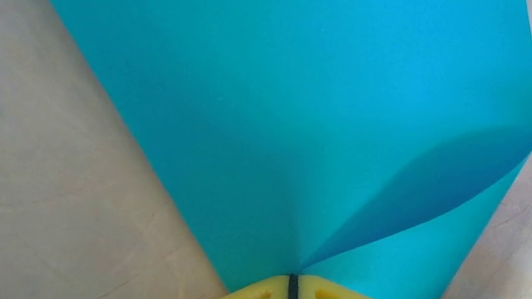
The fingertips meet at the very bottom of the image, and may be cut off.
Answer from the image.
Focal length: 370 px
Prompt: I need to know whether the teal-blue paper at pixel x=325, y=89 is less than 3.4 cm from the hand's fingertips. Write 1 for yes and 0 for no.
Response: 0

